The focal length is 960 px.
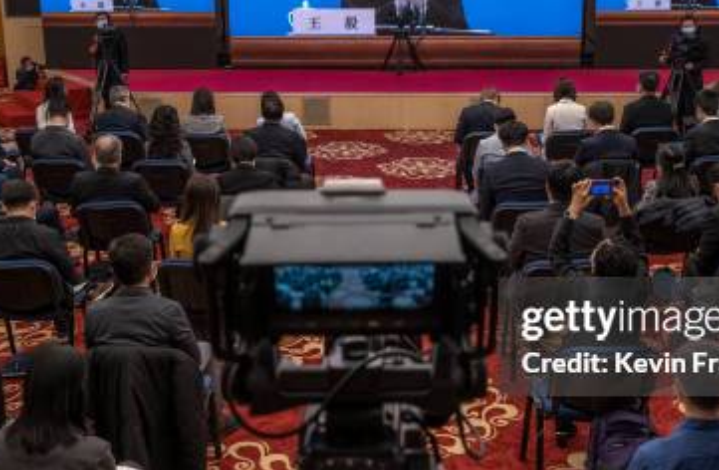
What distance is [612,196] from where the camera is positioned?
4664 millimetres

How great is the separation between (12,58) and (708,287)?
11958 mm

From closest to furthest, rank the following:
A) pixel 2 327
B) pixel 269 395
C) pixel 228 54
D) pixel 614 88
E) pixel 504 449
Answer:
pixel 269 395
pixel 504 449
pixel 2 327
pixel 614 88
pixel 228 54

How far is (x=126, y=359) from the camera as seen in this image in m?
3.44

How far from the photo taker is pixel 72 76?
43.0 feet

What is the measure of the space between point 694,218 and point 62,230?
4320 millimetres

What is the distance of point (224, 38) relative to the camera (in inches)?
545

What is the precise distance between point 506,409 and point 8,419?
2445 millimetres

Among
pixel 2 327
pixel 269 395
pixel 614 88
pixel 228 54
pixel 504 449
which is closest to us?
pixel 269 395

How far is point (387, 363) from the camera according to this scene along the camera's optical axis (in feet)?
5.32

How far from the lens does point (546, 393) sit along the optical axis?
3.99m

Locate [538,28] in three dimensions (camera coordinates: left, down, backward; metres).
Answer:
(-2.53, -2.90, -13.32)

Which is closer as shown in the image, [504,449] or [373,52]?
[504,449]

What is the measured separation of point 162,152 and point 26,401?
4226mm

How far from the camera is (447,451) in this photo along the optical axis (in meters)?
4.40

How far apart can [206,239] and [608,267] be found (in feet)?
8.80

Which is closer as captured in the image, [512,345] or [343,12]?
[512,345]

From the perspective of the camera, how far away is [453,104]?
1119 cm

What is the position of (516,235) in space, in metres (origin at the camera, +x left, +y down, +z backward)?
(-0.82, 0.00, -4.95)

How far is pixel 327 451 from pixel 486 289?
0.40 m

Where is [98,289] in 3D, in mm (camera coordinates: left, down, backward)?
(1650, 344, -6126)

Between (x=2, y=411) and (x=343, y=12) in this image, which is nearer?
(x=2, y=411)

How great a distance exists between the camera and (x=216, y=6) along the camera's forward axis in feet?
44.7
